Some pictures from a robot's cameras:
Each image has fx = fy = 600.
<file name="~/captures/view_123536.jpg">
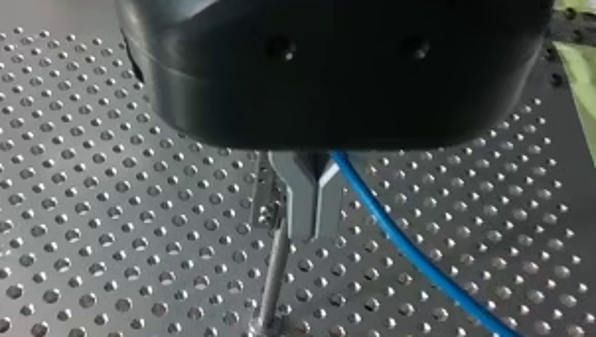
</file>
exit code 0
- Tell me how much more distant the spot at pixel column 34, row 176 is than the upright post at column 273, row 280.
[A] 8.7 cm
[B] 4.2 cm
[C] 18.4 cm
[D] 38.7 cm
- [A]
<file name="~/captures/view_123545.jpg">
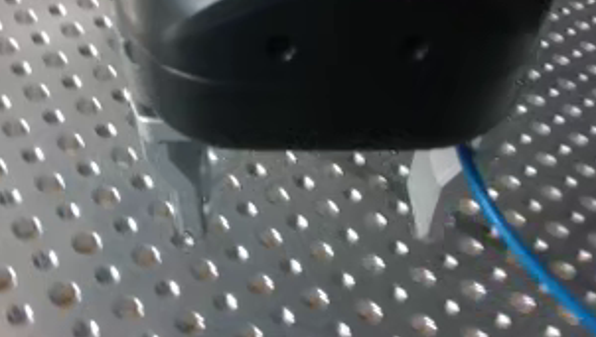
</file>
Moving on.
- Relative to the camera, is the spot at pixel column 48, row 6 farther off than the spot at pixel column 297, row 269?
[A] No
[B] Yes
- [B]
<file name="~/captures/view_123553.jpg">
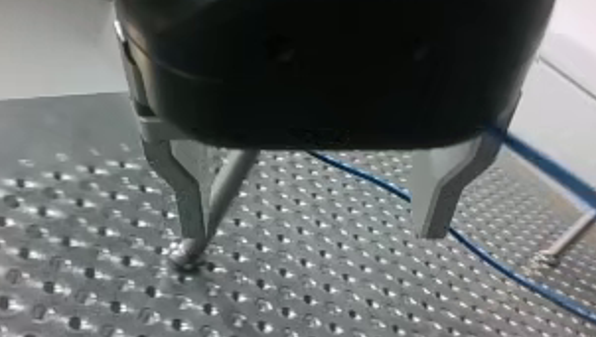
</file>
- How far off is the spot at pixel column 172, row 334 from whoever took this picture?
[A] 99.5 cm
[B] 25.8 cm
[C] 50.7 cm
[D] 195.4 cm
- [B]
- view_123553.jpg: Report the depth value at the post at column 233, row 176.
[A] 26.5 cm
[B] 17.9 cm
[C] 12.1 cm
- [A]
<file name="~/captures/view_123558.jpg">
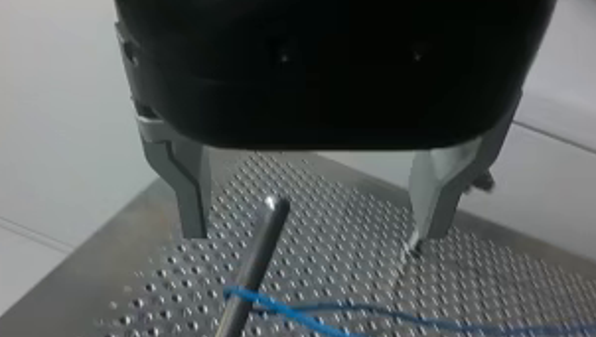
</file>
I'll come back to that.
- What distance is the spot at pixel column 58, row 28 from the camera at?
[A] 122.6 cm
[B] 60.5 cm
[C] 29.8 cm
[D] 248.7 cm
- [A]
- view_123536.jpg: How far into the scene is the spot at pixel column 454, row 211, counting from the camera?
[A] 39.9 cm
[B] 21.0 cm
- [A]
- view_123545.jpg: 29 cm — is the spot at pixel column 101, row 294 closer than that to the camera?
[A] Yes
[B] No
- [A]
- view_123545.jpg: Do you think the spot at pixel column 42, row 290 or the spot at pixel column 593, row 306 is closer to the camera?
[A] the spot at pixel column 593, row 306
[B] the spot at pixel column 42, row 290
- [B]
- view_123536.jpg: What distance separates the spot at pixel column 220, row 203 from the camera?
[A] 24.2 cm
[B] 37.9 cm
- [B]
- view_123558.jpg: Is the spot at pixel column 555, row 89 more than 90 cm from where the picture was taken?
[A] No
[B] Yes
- [B]
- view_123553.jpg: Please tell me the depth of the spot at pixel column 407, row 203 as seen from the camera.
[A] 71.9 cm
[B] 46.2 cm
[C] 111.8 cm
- [B]
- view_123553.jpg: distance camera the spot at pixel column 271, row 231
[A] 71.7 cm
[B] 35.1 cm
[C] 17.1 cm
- [B]
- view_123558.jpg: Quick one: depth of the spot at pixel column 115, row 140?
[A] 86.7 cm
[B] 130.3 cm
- [B]
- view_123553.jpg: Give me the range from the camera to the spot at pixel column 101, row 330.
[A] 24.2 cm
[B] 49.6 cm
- [A]
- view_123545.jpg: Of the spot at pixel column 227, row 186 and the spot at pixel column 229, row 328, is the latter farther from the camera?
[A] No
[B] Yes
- [A]
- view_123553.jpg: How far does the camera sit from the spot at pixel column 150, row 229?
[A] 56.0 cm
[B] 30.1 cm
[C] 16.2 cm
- [B]
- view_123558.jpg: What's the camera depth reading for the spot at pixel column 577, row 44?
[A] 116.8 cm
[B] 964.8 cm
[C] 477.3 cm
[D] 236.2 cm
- [A]
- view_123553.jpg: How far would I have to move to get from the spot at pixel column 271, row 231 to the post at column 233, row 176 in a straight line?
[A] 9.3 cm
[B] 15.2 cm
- [A]
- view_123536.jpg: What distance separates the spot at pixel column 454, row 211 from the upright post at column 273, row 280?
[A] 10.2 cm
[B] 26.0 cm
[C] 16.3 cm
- [C]
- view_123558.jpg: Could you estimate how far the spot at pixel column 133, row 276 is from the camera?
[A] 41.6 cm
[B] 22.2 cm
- [A]
